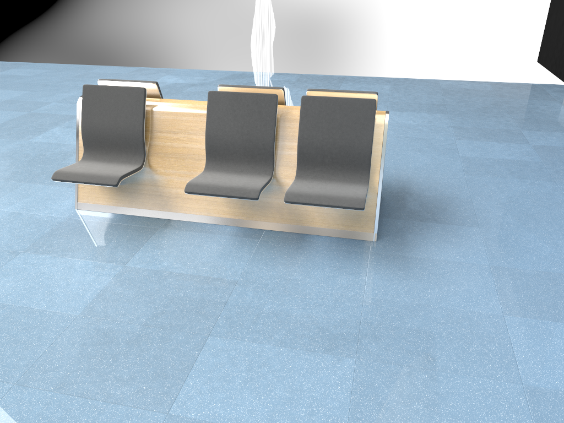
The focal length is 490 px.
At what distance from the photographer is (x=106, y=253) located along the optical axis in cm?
317

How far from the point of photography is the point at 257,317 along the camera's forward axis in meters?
2.59

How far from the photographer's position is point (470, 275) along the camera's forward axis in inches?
115

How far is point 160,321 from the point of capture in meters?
2.56

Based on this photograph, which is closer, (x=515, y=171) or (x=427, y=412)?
(x=427, y=412)

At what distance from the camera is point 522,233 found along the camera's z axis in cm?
338

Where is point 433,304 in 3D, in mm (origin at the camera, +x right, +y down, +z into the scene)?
(834, 510, 2685)

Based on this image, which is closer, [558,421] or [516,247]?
[558,421]

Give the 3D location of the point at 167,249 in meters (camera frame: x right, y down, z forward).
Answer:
(-0.75, 0.25, 3.21)

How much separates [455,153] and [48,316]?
12.6ft

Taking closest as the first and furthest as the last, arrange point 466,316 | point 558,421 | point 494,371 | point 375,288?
point 558,421 → point 494,371 → point 466,316 → point 375,288

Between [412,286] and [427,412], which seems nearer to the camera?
[427,412]

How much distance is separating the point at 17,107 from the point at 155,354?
5.38 metres

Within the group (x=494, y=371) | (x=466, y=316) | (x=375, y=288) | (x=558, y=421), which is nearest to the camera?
(x=558, y=421)

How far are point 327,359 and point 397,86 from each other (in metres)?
5.88

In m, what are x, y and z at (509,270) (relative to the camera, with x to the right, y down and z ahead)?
(1.39, 0.36, 2.97)

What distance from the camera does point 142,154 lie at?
3.54 meters

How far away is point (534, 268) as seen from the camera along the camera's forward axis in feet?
9.82

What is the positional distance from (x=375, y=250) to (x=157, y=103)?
1867 mm

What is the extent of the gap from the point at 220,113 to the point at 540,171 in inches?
116

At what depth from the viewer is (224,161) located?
3.41 metres

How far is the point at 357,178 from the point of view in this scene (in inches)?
127

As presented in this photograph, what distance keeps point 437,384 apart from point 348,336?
1.56ft
